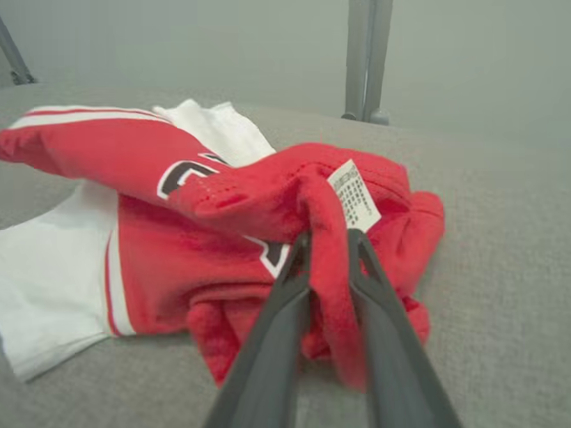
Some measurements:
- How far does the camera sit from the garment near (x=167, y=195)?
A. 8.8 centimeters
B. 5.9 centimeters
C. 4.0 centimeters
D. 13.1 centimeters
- D
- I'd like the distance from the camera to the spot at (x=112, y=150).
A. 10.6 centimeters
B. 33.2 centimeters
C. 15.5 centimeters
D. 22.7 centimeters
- C
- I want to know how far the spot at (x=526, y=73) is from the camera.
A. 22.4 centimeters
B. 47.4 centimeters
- B
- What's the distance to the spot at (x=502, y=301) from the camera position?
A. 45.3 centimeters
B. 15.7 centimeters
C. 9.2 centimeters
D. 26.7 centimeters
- B
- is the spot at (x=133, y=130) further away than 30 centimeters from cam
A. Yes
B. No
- B
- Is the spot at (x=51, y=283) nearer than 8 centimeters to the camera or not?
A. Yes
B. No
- B
